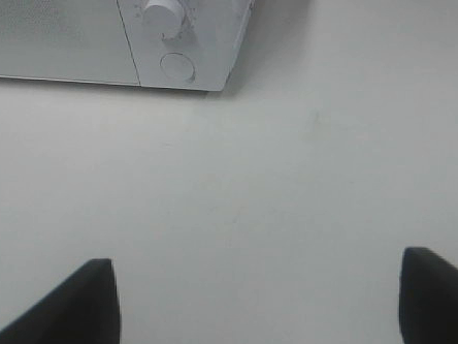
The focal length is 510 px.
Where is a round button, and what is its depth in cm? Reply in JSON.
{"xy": [178, 69], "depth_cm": 52.3}
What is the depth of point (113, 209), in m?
0.453
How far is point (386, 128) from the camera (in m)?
0.521
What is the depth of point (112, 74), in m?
0.547
